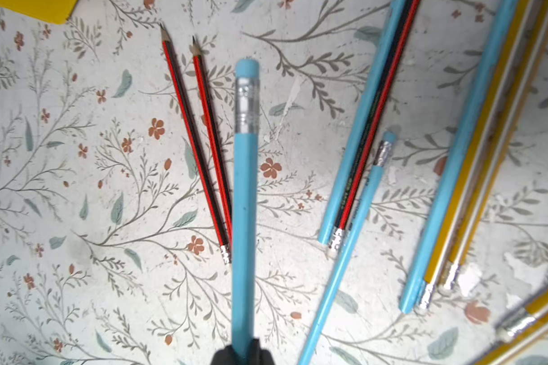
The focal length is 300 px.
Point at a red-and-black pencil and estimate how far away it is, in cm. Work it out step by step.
Position in the image: (165, 35)
Edge pixels: (161, 25), (229, 260)
Size in the image = √((229 − 161)² + (260 − 25)²) = 245 px
True size ≈ 17.7 cm
Distance from the camera = focal length × true size ÷ size in the image = 300 × 17.7 ÷ 245 = 21.7 cm
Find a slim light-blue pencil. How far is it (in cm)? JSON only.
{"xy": [437, 217], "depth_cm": 17.0}
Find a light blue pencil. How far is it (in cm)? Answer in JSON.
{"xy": [341, 175], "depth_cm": 18.8}
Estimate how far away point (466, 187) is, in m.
0.16
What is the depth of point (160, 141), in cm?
25.1
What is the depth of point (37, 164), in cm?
32.4
